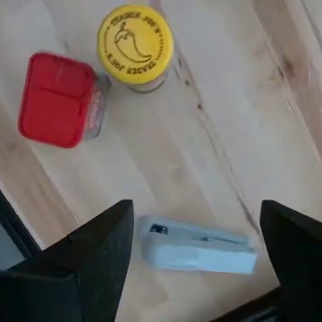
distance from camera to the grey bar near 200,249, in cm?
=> 28.2 cm
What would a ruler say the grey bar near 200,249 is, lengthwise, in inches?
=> 4.8 in
